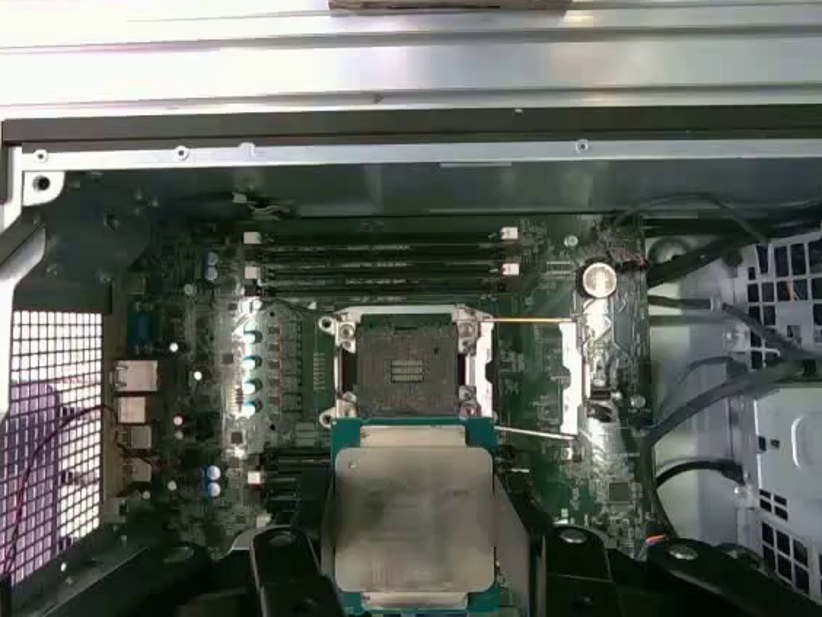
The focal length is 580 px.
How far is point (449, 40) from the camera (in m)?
0.381
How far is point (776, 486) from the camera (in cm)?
25.2
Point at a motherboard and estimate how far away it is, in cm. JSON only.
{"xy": [277, 326], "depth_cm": 34.2}
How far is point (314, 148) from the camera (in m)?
0.199
